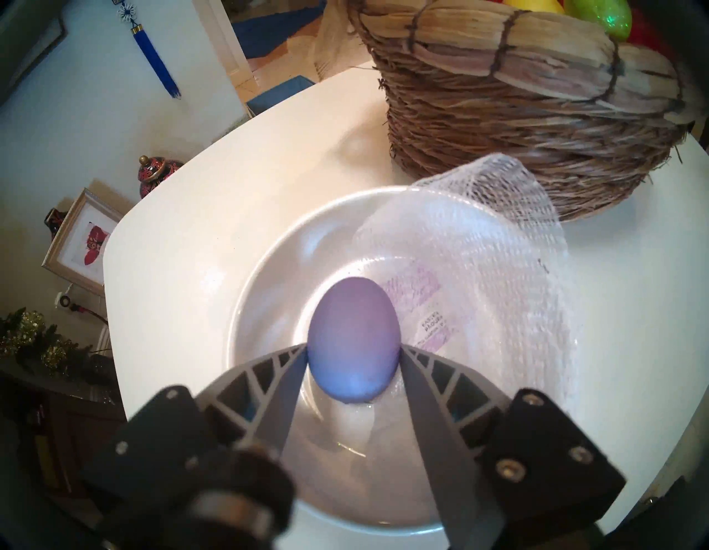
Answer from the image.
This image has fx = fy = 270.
For this image, determine the depth of the white bowl @ column 278, row 288. about 132 mm
Tell me if the purple egg @ column 352, row 337 is nearer to the camera than 81 mm. Answer yes or no. no
For point column 214, row 257 and point column 368, row 196, how much farther from the camera is the first? about 75 mm
So how far away from us is point column 584, row 182 in this picture? about 123 mm
